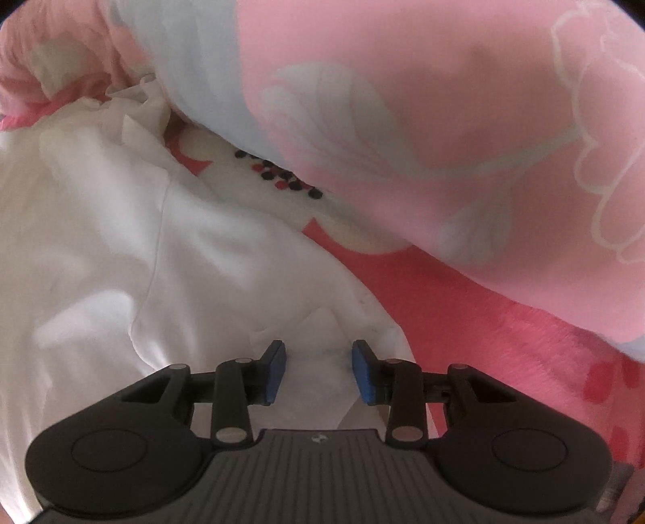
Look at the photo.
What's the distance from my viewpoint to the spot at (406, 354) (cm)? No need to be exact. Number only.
13
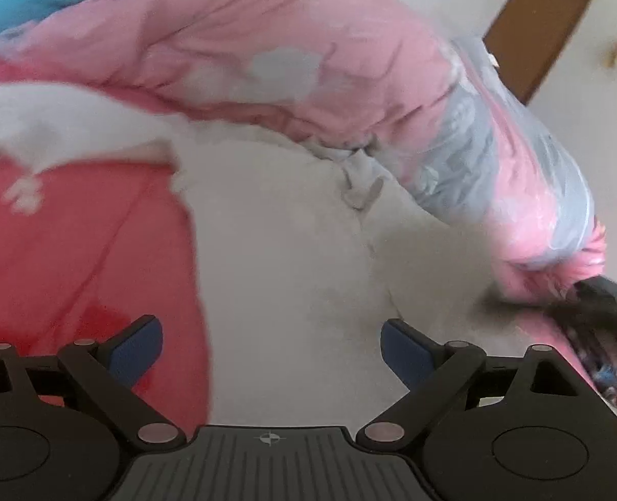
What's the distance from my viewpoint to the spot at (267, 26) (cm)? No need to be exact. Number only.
37
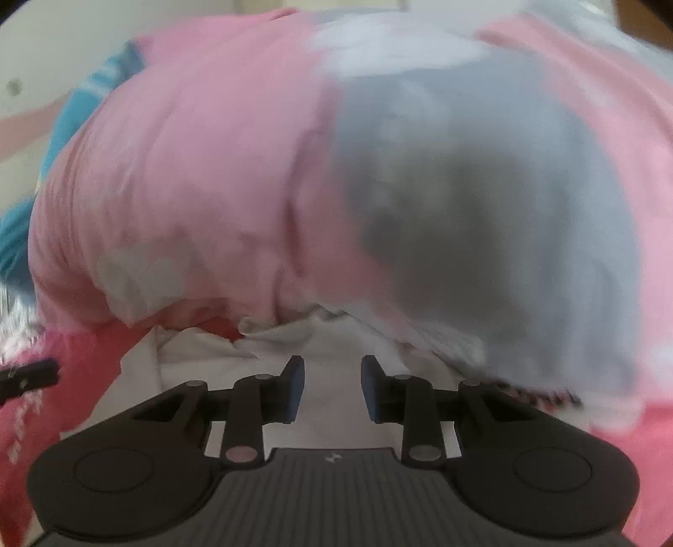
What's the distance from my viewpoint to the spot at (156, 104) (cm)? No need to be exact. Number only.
16
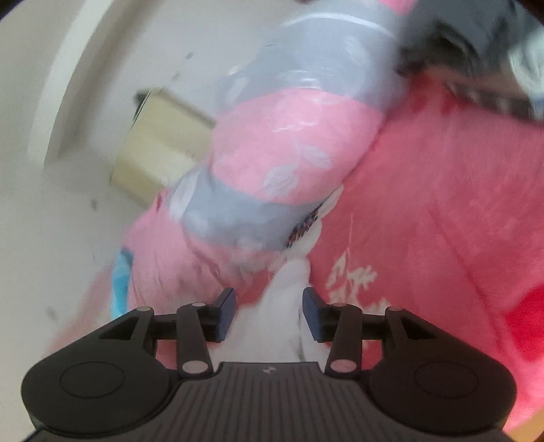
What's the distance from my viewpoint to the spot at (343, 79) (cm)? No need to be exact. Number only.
32
